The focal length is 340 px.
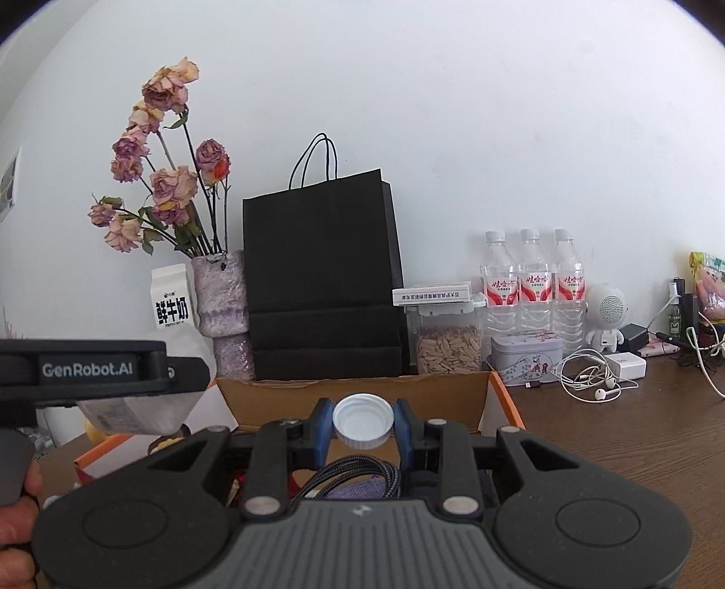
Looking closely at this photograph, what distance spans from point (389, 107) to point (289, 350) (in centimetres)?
47.7

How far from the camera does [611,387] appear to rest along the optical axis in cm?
36.2

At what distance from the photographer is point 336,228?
491 mm

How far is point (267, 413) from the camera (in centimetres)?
38.3

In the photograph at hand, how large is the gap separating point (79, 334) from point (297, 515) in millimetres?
1272

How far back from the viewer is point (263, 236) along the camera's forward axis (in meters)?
0.524

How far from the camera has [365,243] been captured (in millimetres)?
479

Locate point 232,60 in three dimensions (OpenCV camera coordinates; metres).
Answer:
(-0.307, -0.629, 0.560)

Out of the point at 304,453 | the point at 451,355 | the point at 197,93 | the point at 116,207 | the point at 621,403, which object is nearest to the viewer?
the point at 304,453

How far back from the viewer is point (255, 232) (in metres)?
0.526

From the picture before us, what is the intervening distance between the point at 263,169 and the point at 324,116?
161 millimetres

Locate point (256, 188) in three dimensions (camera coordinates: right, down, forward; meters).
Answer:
(-0.215, -0.280, 0.614)

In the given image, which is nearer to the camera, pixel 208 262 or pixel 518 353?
pixel 518 353

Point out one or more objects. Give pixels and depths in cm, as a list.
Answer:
- white bottle cap (363, 420): 13.2 cm
- open cardboard box (458, 394): 32.9 cm

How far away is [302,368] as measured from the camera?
0.542 m

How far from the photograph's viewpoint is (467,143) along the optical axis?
51.1cm

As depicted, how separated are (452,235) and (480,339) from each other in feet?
0.642

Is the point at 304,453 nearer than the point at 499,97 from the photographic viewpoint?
Yes
